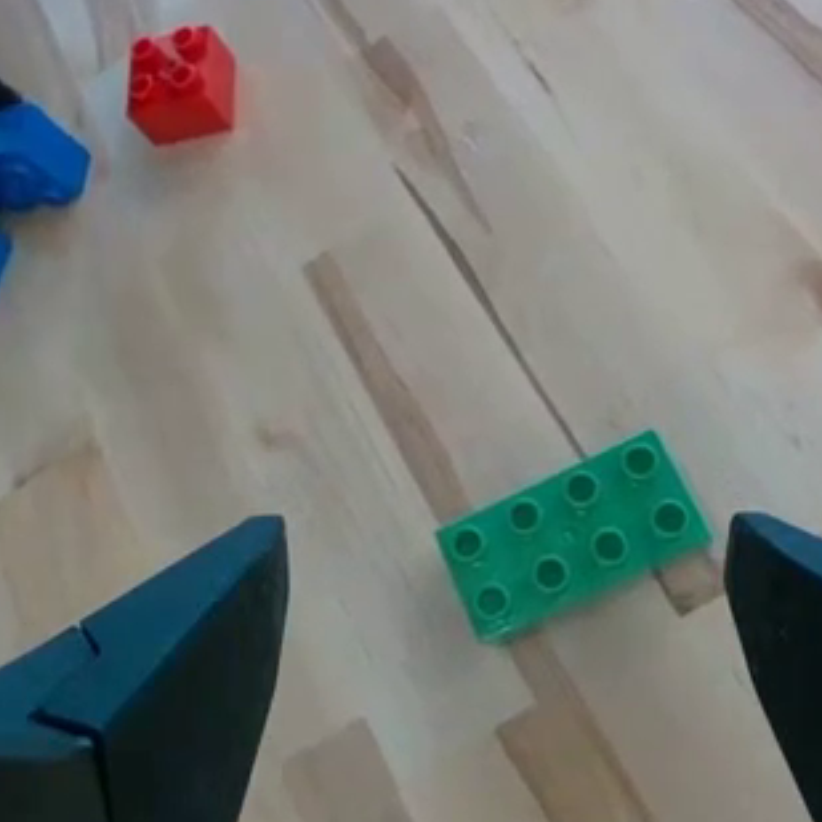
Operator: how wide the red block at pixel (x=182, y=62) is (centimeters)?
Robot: 3.5 centimeters.
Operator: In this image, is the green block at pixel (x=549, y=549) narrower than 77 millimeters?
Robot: Yes.
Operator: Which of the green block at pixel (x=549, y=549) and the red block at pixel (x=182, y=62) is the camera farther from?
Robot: The red block.
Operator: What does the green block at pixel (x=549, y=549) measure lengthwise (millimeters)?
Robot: 62 millimeters.
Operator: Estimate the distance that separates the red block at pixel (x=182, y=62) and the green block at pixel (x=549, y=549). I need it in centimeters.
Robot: 21.1 centimeters.
